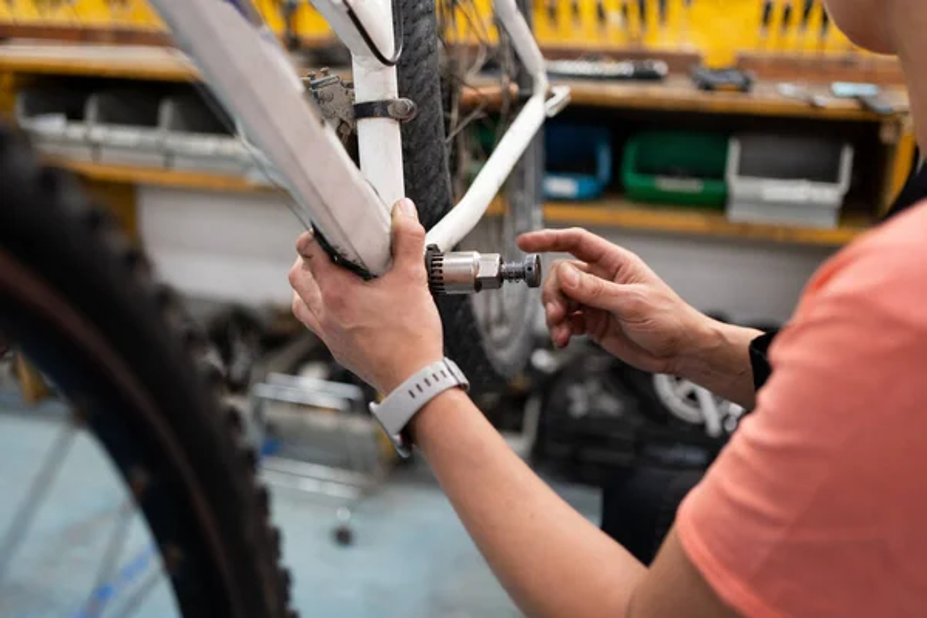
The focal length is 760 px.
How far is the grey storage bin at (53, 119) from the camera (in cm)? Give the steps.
Opposite edges: (17, 123), (85, 124)
Real span parallel to the image plane: about 16.4 cm
Apparent span = sqrt((85 - 17)^2 + (124 - 123)^2) = 68 px
Depth = focal length * real span / apparent span = 760 * 16.4 / 68 = 183.3 cm
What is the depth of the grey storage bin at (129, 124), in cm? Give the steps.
Opposite edges: (86, 135), (160, 135)
Real span parallel to the image plane: about 17.2 cm
Apparent span = 160 - 86 = 74 px
Depth = focal length * real span / apparent span = 760 * 17.2 / 74 = 176.6 cm
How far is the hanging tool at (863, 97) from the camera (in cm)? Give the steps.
Opposite edges: (831, 83), (894, 109)
Real span parallel to the image plane: about 12.2 cm
Apparent span = sqrt((894 - 831)^2 + (109 - 83)^2) = 68 px
Depth = focal length * real span / apparent span = 760 * 12.2 / 68 = 136.4 cm
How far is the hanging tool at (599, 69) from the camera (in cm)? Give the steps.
Opposite edges: (546, 69), (668, 69)
Real span parallel to the image plane: about 24.3 cm
Apparent span = 668 - 546 = 122 px
Depth = focal length * real span / apparent span = 760 * 24.3 / 122 = 151.4 cm
